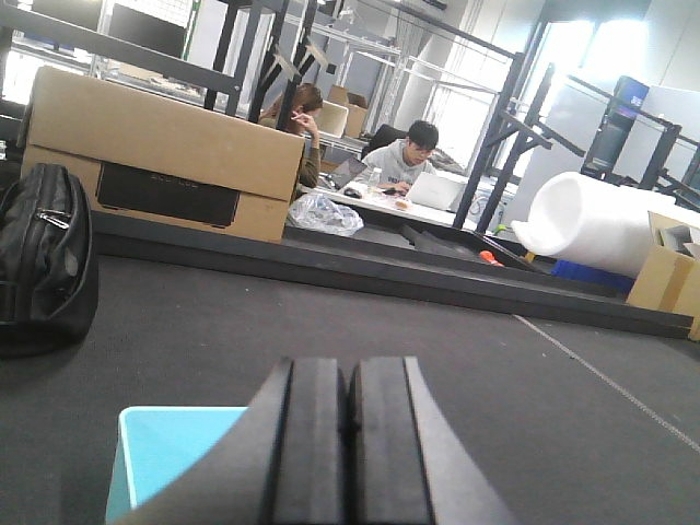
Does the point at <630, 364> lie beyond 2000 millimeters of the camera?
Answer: No
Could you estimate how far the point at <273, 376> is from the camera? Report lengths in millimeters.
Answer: 104 millimeters
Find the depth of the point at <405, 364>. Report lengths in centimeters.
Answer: 10 centimeters
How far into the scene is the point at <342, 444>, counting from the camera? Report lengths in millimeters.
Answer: 84 millimeters
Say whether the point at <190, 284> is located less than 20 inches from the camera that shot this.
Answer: No
